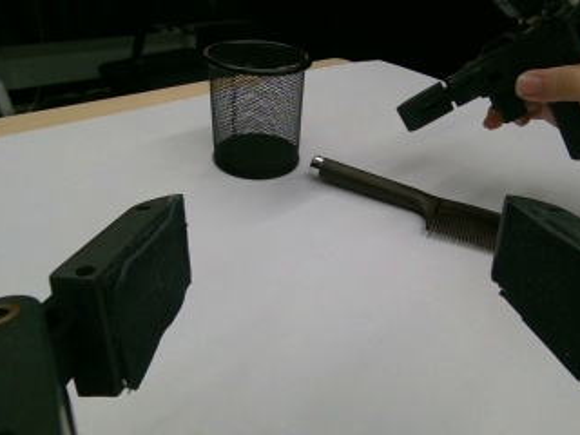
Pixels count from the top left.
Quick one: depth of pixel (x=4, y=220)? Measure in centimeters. 29.7 centimeters
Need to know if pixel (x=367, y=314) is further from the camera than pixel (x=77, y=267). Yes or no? Yes
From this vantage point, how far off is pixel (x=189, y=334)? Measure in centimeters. 22.5 centimeters
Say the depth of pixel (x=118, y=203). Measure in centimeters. 31.9 centimeters
